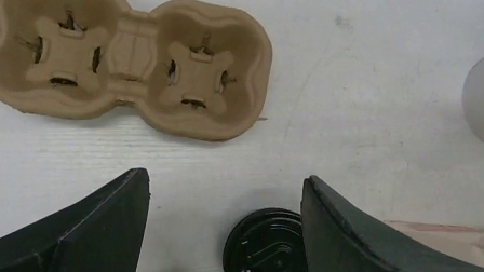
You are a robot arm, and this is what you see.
Q1. To shift the view from the black lid toward the brown cup carrier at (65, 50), should the camera pan right or left?
A1. left

Q2. Which direction, left or right, would the brown cup carrier travel in this view if relocated to the gripper's other side?
A2. right

Q3. For a loop over y counting up from 0 in top-left-origin pixel coordinates, which is reached first, the black lid or the brown cup carrier?
A3. the brown cup carrier

